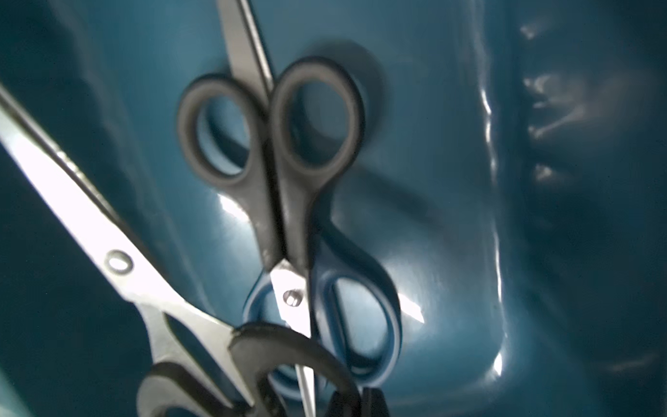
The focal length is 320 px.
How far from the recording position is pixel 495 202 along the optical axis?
120 millimetres

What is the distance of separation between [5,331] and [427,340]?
0.460ft

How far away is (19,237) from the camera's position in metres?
0.092

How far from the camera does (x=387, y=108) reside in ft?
0.377

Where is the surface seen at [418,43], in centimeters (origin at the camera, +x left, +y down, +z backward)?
(-2.7, -4.9, -10.9)

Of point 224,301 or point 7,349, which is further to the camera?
point 224,301

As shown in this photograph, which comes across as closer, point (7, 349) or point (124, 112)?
point (7, 349)

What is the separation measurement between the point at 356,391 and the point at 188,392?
45 mm

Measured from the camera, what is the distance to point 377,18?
10.8 cm

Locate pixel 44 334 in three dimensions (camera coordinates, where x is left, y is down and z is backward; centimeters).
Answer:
(8.5, 3.4, -9.3)

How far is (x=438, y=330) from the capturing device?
0.444ft

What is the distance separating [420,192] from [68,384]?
5.06 inches

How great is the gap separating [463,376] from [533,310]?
0.137 feet

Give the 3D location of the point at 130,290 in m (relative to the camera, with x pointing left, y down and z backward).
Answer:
(0.048, 0.018, -0.076)

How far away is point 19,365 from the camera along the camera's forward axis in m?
0.085

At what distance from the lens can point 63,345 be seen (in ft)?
0.316

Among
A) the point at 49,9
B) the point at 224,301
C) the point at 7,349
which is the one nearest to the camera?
the point at 7,349

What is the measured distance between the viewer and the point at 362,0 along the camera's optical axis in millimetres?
107

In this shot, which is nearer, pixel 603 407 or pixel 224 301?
pixel 603 407

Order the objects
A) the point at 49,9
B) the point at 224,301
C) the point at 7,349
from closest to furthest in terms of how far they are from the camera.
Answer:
the point at 7,349 → the point at 49,9 → the point at 224,301

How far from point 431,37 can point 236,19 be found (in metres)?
0.062

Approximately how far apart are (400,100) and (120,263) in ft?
0.309

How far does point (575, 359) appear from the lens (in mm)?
105
